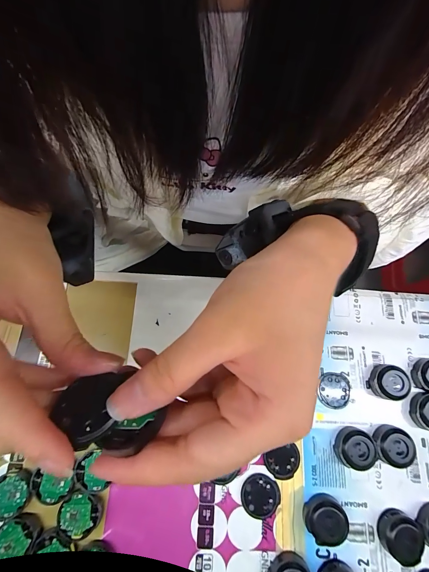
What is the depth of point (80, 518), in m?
0.198
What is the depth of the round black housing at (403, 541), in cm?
20.3
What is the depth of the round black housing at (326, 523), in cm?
20.3
